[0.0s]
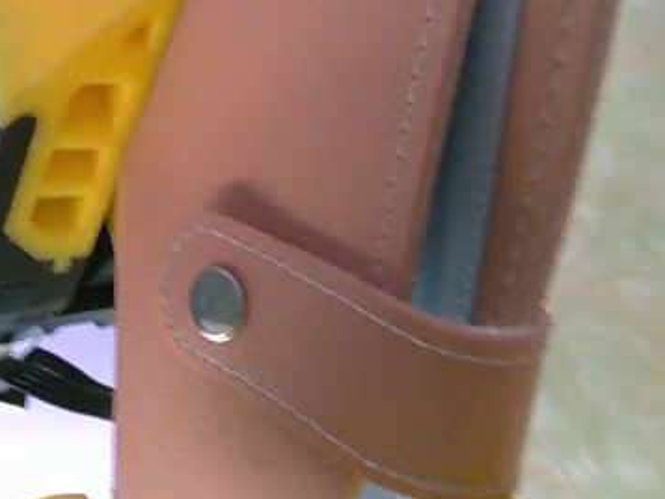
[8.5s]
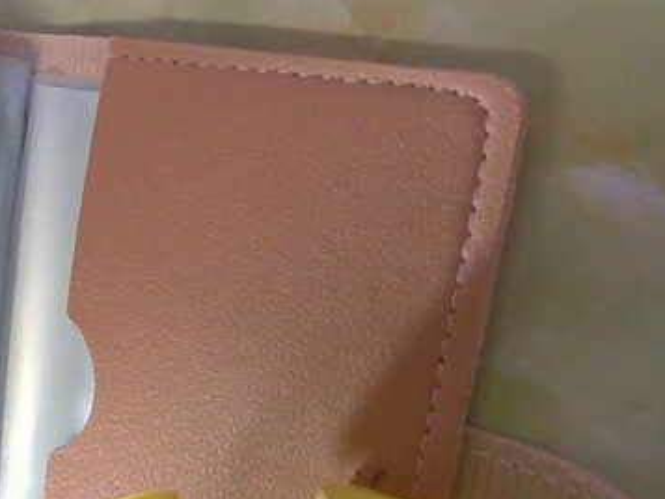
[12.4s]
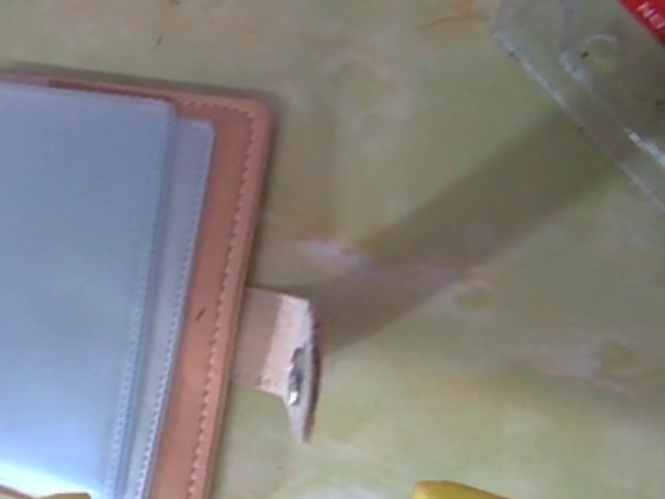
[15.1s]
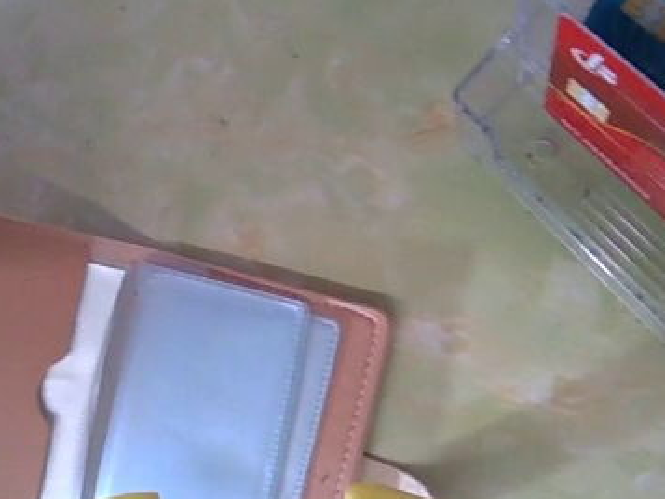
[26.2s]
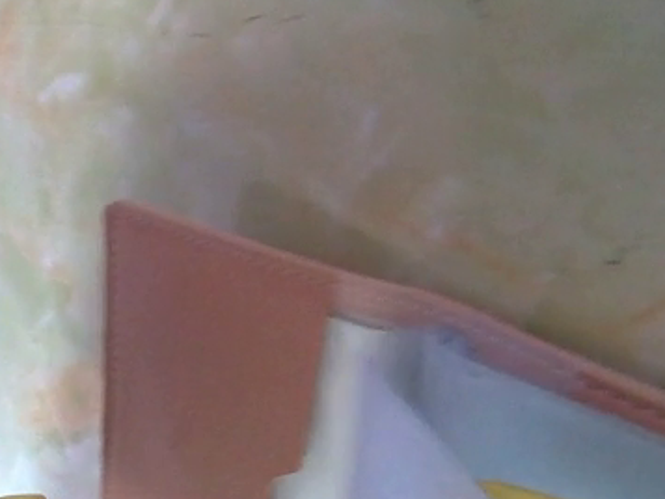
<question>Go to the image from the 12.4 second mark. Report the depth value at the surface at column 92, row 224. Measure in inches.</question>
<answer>6.4 in</answer>
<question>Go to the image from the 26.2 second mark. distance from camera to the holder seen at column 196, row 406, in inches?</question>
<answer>6.0 in</answer>
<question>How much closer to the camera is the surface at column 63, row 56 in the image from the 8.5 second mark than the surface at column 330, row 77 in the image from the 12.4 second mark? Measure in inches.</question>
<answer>2.2 in</answer>
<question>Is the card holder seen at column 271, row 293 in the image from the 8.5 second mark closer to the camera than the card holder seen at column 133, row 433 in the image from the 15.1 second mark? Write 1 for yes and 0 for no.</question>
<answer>1</answer>
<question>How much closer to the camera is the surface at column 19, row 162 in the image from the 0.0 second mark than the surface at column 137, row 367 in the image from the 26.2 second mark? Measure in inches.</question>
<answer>1.8 in</answer>
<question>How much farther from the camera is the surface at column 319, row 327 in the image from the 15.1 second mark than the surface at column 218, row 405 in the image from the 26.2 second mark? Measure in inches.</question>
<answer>2.4 in</answer>
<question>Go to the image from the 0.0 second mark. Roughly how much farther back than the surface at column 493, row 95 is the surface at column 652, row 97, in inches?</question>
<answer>7.4 in</answer>
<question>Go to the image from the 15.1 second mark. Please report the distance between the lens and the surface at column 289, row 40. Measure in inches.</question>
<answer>8.6 in</answer>
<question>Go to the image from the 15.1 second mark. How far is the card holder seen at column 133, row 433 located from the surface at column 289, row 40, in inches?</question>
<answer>5.2 in</answer>
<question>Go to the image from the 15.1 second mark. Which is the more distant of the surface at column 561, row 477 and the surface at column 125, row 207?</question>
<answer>the surface at column 125, row 207</answer>
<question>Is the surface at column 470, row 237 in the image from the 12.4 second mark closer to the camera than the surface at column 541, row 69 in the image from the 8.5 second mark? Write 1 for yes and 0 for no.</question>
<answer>0</answer>
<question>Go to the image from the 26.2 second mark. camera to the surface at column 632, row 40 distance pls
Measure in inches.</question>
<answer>4.0 in</answer>
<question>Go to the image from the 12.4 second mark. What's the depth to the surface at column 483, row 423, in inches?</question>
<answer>6.1 in</answer>
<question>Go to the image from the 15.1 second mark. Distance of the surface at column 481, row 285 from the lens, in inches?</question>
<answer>7.8 in</answer>
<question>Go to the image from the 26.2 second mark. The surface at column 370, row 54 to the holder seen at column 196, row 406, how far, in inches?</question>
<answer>3.1 in</answer>
